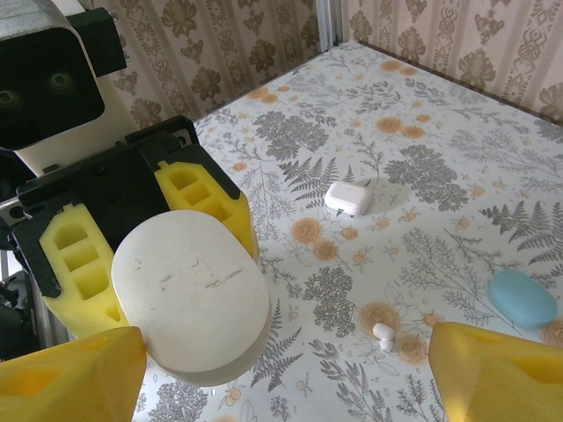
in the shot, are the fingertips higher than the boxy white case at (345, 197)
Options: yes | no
no
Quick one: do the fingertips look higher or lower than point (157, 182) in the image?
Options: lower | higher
lower
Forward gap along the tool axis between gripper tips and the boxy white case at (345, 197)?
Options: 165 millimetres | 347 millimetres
347 millimetres
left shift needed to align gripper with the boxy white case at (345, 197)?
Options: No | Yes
No
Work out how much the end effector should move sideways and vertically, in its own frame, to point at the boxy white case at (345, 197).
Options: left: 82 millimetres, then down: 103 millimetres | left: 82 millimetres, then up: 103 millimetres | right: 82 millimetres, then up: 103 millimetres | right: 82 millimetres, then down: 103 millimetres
right: 82 millimetres, then down: 103 millimetres
